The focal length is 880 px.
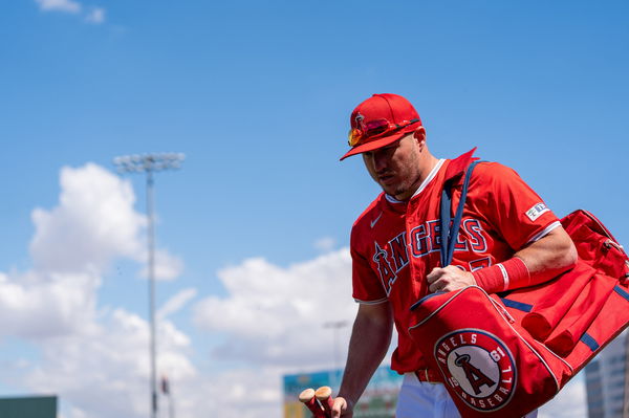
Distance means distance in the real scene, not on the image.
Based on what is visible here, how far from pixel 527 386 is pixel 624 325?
22.9 inches

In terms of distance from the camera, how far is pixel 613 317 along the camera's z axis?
334cm

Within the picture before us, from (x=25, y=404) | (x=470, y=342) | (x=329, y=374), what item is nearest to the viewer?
(x=470, y=342)

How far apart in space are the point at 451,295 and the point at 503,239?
2.18 feet

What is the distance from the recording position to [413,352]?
386cm

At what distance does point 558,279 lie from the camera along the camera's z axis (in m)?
3.48

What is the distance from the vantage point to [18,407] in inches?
1340

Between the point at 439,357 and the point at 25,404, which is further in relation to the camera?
the point at 25,404

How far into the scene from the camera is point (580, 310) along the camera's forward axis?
3291mm

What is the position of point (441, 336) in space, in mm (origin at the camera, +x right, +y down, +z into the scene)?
(455, 457, 3125)

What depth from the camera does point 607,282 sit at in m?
3.44

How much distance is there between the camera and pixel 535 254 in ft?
11.3

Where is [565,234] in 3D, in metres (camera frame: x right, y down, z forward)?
(1.01, 0.10, 3.52)

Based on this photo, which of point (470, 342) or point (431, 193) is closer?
point (470, 342)

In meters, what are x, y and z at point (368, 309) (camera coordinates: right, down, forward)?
(0.27, 0.50, 4.35)

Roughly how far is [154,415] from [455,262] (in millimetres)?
37357

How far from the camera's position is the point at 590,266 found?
358 cm

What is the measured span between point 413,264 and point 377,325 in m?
0.69

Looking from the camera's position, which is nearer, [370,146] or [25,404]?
[370,146]

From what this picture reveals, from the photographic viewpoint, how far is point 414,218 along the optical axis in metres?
3.82

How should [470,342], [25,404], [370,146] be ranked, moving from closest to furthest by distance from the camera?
[470,342], [370,146], [25,404]

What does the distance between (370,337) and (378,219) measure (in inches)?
24.9

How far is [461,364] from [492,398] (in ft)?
0.53
